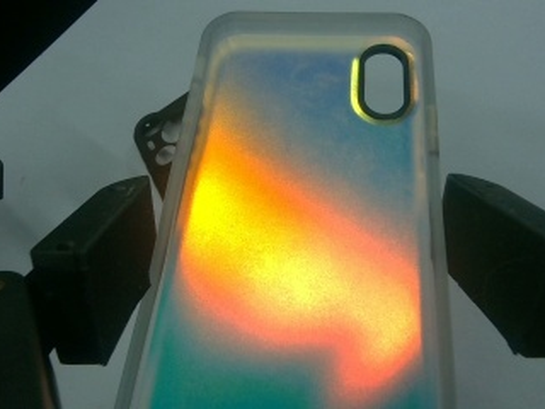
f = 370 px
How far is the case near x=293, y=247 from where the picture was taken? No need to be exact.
9 cm.
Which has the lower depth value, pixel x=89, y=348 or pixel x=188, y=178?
Pixel x=89, y=348.
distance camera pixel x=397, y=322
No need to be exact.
8 cm.
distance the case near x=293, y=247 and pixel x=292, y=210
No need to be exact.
1 cm.
